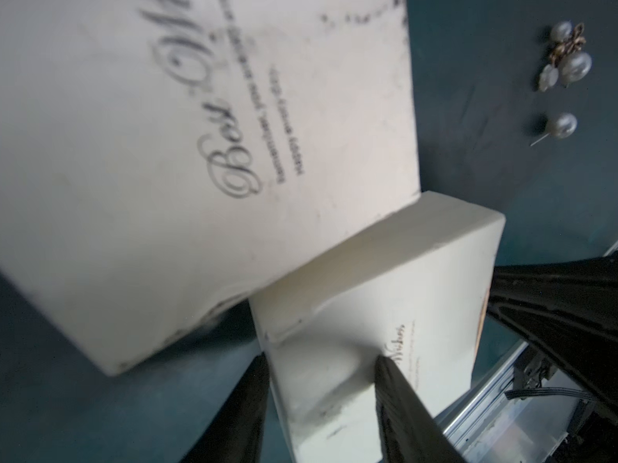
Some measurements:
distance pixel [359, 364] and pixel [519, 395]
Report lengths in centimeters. roughly 31.0 centimeters
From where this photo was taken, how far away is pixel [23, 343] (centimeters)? roughly 7.5 centimeters
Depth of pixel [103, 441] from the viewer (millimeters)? roughly 94 millimeters
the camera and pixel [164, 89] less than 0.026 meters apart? no
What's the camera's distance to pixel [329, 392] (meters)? roughly 0.089 meters
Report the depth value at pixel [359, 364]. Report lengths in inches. roughly 3.5 inches
